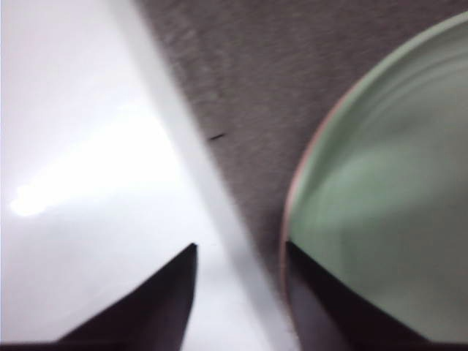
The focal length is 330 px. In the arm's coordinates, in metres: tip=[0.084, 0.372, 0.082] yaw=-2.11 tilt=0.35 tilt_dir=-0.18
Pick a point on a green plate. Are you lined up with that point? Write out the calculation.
Green plate: pixel (377, 204)
Where the gripper would land: (254, 224)
Offset right in the picture ≈ 0.063 m
Offset up in the picture ≈ 0.014 m
Picture right, in the arm's axes = (cos(yaw), sin(yaw)) = (cos(-2.11), sin(-2.11)) = (-0.513, -0.858)
Picture up, in the arm's axes = (-sin(yaw), cos(yaw)) = (0.858, -0.513)
Move = offset right · picture right + offset up · picture up = 0.063 · (-0.513, -0.858) + 0.014 · (0.858, -0.513) = (-0.020, -0.061) m
New position = tip + move = (0.084, 0.372) + (-0.020, -0.061) = (0.064, 0.311) m
Distance to move = √((-0.020)² + (-0.061)²) = 0.064 m
Lined up (within 0.02 m)? 0.064 ≥ 0.02, so no
